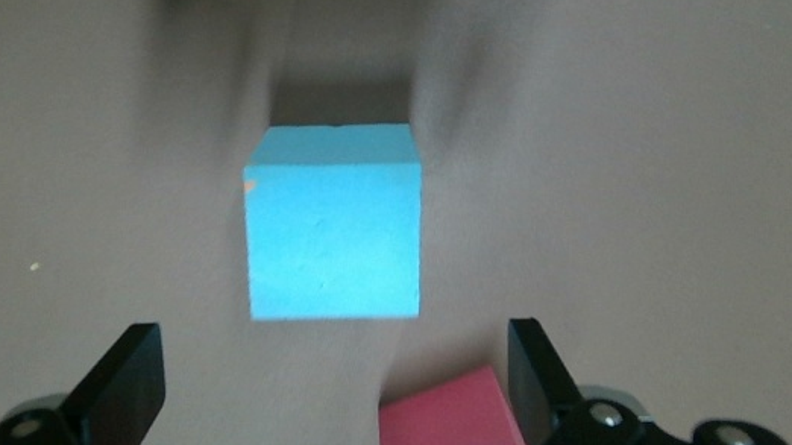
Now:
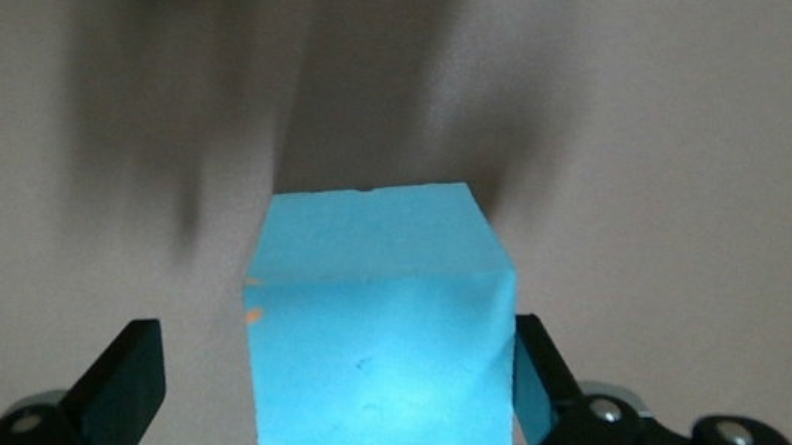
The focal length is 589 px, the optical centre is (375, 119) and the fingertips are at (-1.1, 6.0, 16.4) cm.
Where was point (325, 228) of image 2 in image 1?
[303, 143]
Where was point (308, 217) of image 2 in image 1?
[293, 138]
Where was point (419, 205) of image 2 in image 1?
[371, 134]
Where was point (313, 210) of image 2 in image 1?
[297, 134]
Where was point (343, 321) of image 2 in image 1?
[308, 193]
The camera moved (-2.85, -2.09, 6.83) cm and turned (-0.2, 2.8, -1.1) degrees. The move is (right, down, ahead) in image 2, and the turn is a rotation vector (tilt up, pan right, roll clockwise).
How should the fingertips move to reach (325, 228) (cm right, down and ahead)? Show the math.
Match in image 1: (303, 143)
Lens distortion: small
Corrected for the turn = (303, 143) rotated by (0.2, -2.8, 1.1) degrees = (273, 139)
Disparity in y = 139 − 228 = -89 px
Pixels from centre = 139 − 119 = 20 px
Depth = (focal length × move down − pixels from centre × move ahead) ÷ disparity = (589 × (-2.09) − 20 × 6.83) ÷ (-89) = (-1231.01 − 136.6) ÷ (-89) = -1367.61 ÷ (-89) = 15.4 cm
Right of the camera = (x − centre x) × depth ÷ focal length = (325 − 375) × 15.4 ÷ 589 = -1.3 cm
Down from the camera = (y − centre y) × depth ÷ focal length = (228 − 119) × 15.4 ÷ 589 = 2.8 cm
From the fingertips = (right, down, depth) − fingertips = (-1.3, 2.8, 15.4) − (-1.1, 6.0, 16.4) = (-0.2, -3.2, -1.0) cm
Between the fingers? no
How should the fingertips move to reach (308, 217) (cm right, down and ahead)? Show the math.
Match in image 1: (293, 138)
Lens distortion: small
Corrected for the turn = (293, 138) rotated by (0.2, -2.8, 1.1) degrees = (263, 134)
Disparity in y = 134 − 217 = -83 px
Pixels from centre = 134 − 119 = 15 px
Depth = (focal length × move down − pixels from centre × move ahead) ÷ disparity = (589 × (-2.09) − 15 × 6.83) ÷ (-83) = (-1231.01 − 102.45) ÷ (-83) = -1333.46 ÷ (-83) = 16.1 cm
Right of the camera = (x − centre x) × depth ÷ focal length = (308 − 375) × 16.1 ÷ 589 = -1.8 cm
Down from the camera = (y − centre y) × depth ÷ focal length = (217 − 119) × 16.1 ÷ 589 = 2.7 cm
From the fingertips = (right, down, depth) − fingertips = (-1.8, 2.7, 16.1) − (-1.1, 6.0, 16.4) = (-0.7, -3.3, -0.3) cm
Between the fingers? no
